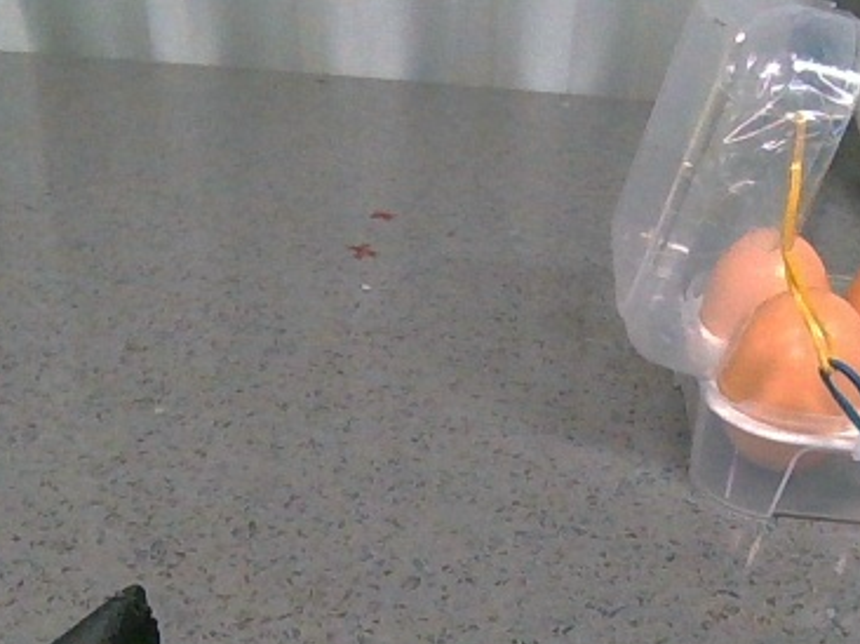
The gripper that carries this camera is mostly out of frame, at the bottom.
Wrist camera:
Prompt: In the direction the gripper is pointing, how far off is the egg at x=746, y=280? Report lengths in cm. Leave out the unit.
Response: 19.1

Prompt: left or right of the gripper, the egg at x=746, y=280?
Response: right

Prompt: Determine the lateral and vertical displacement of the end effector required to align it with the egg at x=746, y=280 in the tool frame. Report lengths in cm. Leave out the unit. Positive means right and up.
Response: [8.0, -3.5]

